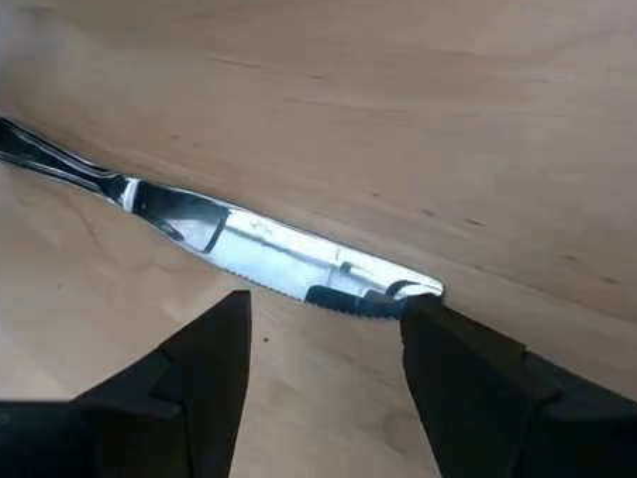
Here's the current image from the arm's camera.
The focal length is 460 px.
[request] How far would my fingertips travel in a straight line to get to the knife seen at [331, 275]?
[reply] 9 millimeters in a straight line.
